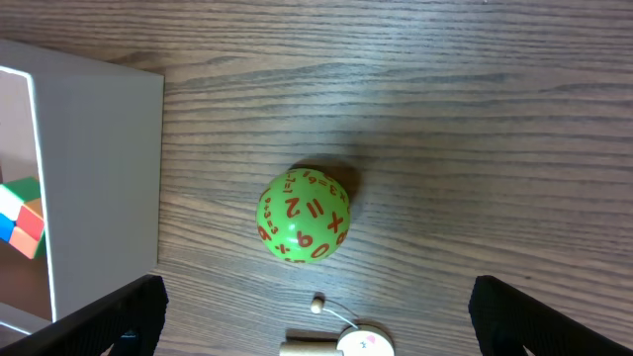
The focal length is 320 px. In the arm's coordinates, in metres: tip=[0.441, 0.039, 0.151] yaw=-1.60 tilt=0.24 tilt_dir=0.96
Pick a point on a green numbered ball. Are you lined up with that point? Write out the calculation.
Green numbered ball: at (304, 199)
Where the gripper would land: (356, 163)
Gap right in the image ≈ -0.027 m
Gap up in the image ≈ -0.010 m
Image right, in the arm's axes = (cos(yaw), sin(yaw)) = (cos(-1.60), sin(-1.60)) = (-0.029, -1.000)
Image up, in the arm's axes = (-sin(yaw), cos(yaw)) = (1.000, -0.029)
Move = gap right × image right + gap up × image up = -0.027 × (-0.029, -1.000) + (-0.010) × (1.000, -0.029) = (-0.009, 0.027) m
Goal = tip + move = (0.441, 0.039) + (-0.009, 0.027) = (0.432, 0.066) m
Distance to move = √((-0.009)² + 0.027²) = 0.028 m
Lined up (within 0.02 m)? 0.028 ≥ 0.02, so no
